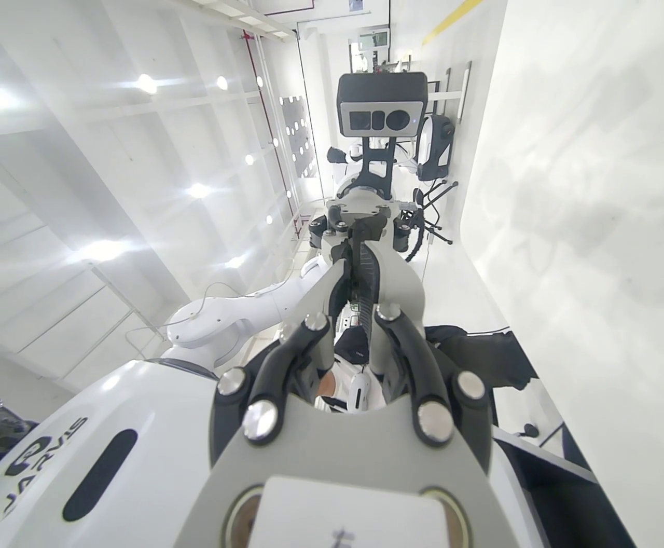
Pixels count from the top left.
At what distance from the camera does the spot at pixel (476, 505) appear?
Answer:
approx. 0.047 m
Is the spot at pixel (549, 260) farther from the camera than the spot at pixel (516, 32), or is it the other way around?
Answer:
the spot at pixel (516, 32)
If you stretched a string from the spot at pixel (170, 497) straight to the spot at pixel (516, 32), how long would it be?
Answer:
approx. 0.688 m
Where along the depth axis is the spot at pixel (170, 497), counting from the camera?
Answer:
approx. 0.246 m
